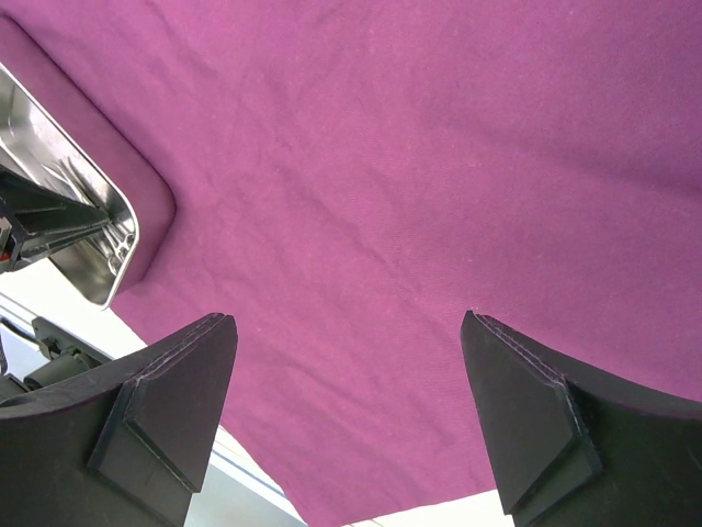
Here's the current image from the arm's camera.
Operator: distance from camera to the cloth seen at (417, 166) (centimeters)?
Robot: 24.5 cm
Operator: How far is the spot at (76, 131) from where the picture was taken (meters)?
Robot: 0.316 m
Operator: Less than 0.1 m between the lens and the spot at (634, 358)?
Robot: nope
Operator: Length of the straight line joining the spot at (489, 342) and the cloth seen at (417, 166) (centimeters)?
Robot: 14.5 cm
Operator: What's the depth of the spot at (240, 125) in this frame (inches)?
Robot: 11.4 in
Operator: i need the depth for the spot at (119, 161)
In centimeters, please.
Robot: 32.6 cm
